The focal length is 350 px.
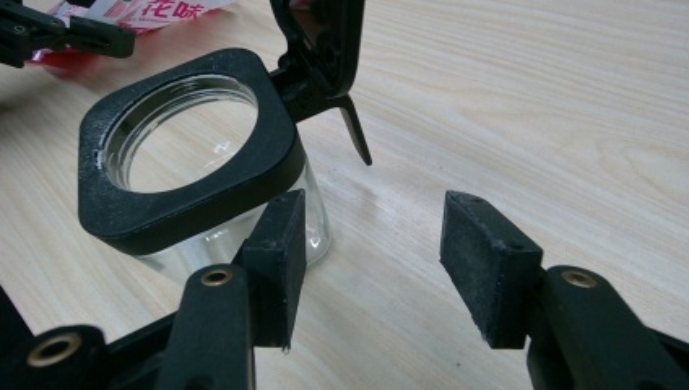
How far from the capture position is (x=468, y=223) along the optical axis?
0.284 ft

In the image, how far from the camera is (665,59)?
220 mm

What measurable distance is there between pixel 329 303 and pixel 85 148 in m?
0.116

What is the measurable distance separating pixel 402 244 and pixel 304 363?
2.81 inches

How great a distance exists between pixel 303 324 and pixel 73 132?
22.9 centimetres

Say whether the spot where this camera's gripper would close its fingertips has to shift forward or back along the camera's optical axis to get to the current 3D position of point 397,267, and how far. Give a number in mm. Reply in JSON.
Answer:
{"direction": "forward", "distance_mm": 59}

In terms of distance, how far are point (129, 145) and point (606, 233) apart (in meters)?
0.215

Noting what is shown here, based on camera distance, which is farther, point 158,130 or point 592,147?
point 158,130

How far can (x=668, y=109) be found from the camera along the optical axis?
19.9 cm

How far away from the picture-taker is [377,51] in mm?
262

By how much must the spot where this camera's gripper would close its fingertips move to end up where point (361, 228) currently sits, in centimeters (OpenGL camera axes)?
(0.1, -0.9, -7.3)

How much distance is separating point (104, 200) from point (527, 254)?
119mm

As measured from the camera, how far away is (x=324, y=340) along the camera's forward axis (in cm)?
15.8

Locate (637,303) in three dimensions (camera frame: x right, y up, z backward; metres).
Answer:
(0.126, -0.046, -0.149)

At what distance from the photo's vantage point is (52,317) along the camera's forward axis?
18.0 centimetres

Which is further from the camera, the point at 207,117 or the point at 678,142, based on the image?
the point at 207,117

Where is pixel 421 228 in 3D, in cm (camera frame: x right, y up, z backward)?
(4.0, -1.7, -18.1)

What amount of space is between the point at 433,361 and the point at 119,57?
307 millimetres

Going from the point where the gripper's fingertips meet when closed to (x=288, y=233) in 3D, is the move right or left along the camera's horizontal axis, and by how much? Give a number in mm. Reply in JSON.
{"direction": "left", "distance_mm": 21}

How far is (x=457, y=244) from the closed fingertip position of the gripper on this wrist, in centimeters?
2.9

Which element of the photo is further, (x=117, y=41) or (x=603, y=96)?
(x=117, y=41)

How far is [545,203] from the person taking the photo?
0.587 feet

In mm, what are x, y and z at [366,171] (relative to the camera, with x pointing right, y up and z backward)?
(14, 14, -204)

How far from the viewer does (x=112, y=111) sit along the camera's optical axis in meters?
0.133

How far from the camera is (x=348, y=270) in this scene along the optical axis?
174 millimetres

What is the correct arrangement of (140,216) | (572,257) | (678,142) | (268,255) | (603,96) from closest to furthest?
(268,255), (140,216), (572,257), (678,142), (603,96)

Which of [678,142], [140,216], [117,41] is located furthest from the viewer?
[117,41]
